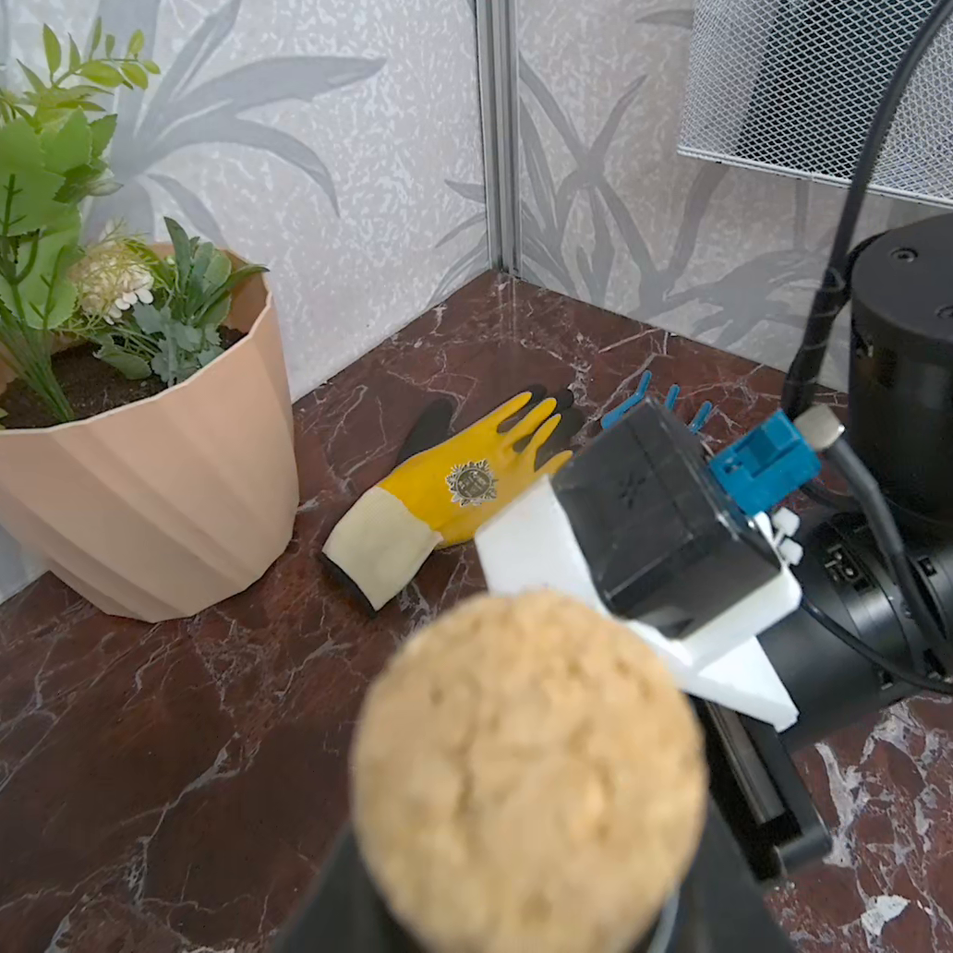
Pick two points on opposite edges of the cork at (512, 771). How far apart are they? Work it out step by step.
True size ≈ 4.0 cm
Edges: (349, 771), (706, 771)
Size in pixels = 706 − 349 = 357 px
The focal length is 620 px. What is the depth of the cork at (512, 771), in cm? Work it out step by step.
Depth = focal length × true size / size in pixels = 620 × 4.0 / 357 = 6.9 cm
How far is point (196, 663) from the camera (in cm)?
40.7
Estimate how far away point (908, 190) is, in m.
0.472
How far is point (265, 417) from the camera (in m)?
0.396
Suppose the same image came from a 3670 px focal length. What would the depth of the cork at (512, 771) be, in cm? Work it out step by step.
Depth = focal length × true size / size in pixels = 3670 × 4.0 / 357 = 41.1 cm
